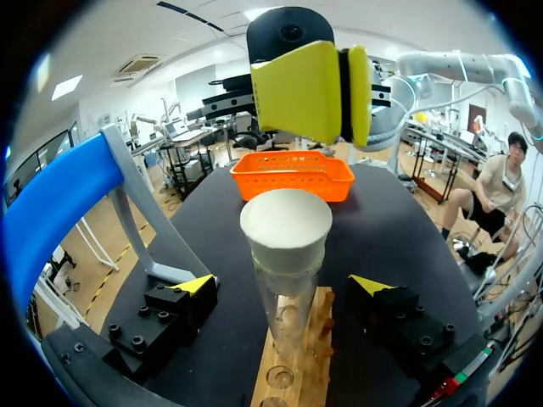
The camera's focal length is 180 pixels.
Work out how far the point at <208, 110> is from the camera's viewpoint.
The point at <208, 110> sits about 11.1 cm away.
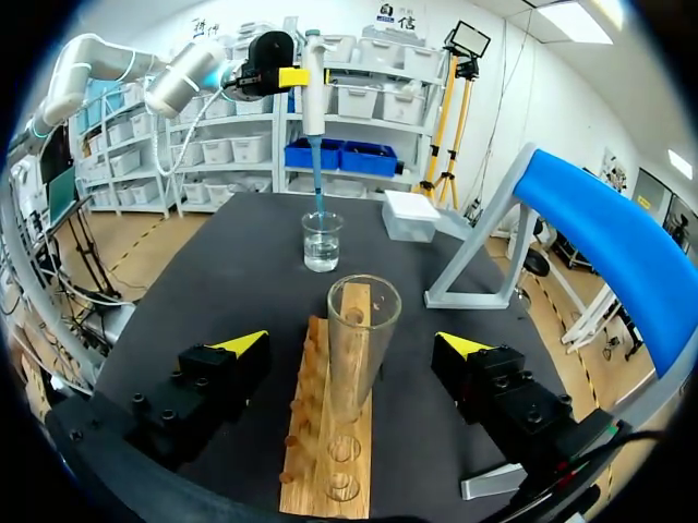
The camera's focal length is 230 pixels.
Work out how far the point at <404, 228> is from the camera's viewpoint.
The point at <404, 228> sits about 47.3 cm away.
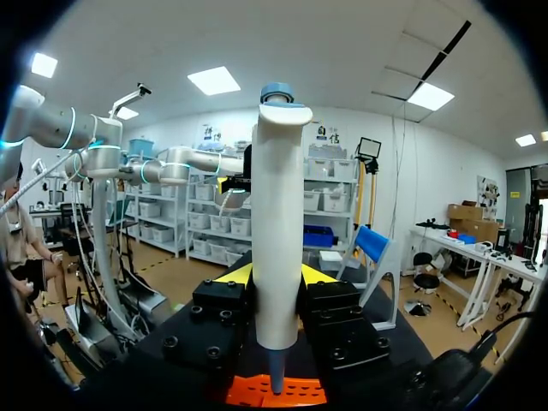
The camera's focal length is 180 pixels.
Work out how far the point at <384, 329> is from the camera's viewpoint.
The point at <384, 329> sits about 34.6 cm away.
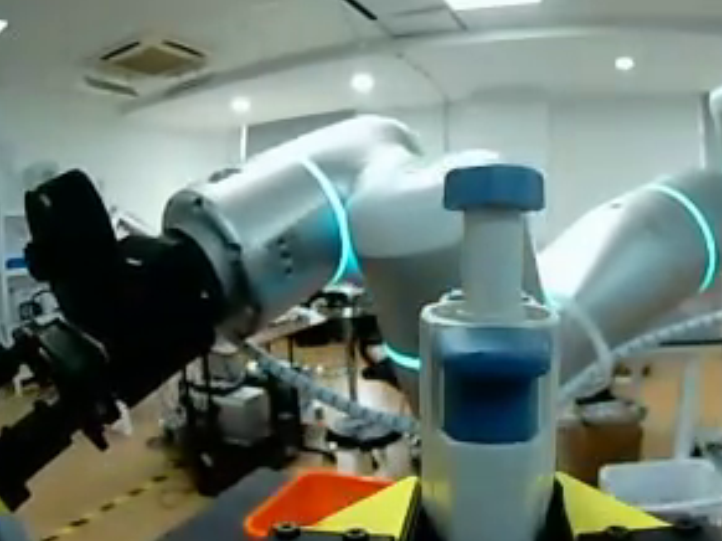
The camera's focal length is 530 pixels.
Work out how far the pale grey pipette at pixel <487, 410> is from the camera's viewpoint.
The pale grey pipette at pixel <487, 410> sits about 9.9 cm away.
